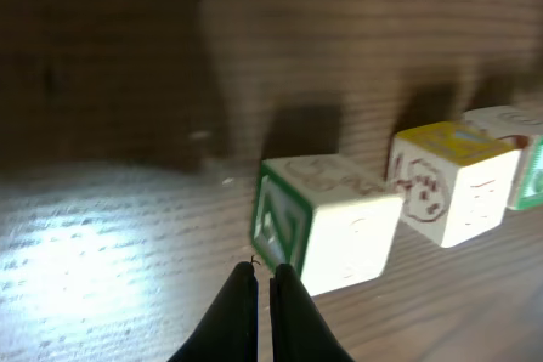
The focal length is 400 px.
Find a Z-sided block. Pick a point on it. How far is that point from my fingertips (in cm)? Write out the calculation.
Where the fingertips would meet: at (260, 283), depth ≈ 9.5 cm
Z-sided block: at (327, 209), depth ≈ 9.7 cm
Forward = object depth − fingertip depth = 9.7 − 9.5 = 0.2 cm
Right of the fingertips ≈ 1.6 cm
Down from the fingertips ≈ -1.8 cm
Distance = √(forward² + right² + down²) = √(0.2² + 1.6² + (-1.8)²) = 2.4 cm
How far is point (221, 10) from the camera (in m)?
0.098
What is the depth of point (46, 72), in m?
0.085
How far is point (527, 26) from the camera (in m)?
0.159
